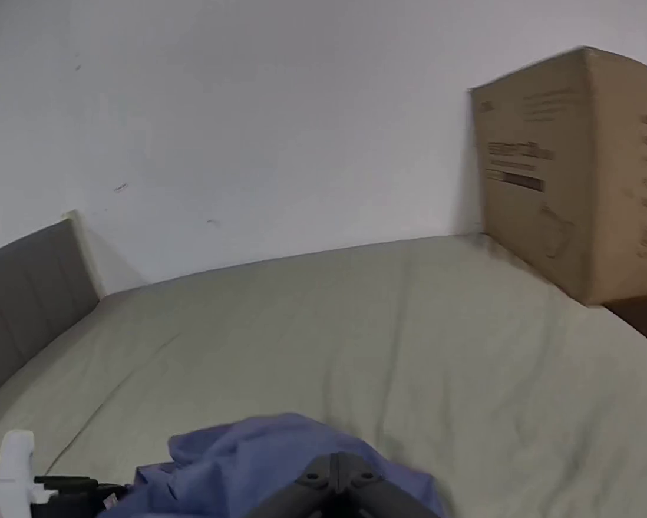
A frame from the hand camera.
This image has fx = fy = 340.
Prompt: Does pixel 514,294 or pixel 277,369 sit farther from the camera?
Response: pixel 514,294

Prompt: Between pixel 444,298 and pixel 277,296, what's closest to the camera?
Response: pixel 444,298

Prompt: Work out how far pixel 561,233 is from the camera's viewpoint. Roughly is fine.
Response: ~24 inches

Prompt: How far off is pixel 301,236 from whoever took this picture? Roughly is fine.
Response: ~45 inches

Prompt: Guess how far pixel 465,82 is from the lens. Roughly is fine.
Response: ~38 inches

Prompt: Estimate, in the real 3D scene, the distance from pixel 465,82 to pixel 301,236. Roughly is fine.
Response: ~30 inches

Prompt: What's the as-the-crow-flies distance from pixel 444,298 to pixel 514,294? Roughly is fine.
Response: ~6 inches

